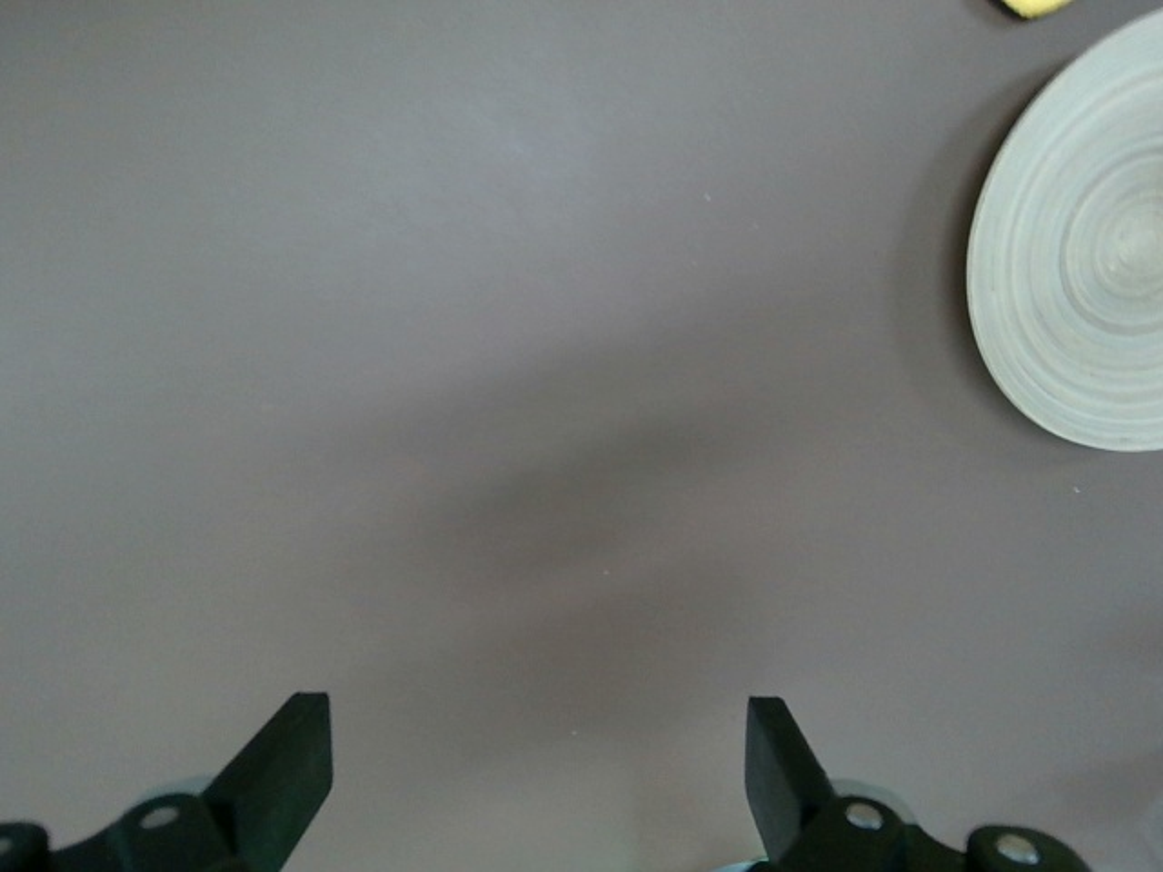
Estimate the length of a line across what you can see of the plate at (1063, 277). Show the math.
Real size ≈ 25.1 cm
Edge pixels: (1064, 69), (1064, 436)
Size in the image = 436 − 69 = 367 px
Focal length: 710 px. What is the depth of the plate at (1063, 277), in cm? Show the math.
Depth = focal length × real size ÷ size in the image = 710 × 25.1 ÷ 367 = 48.6 cm
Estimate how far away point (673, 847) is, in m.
0.633
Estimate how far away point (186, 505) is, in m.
0.518
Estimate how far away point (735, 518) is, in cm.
55.2
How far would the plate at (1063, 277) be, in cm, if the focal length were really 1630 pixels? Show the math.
Depth = focal length × real size ÷ size in the image = 1630 × 25.1 ÷ 367 = 111.5 cm
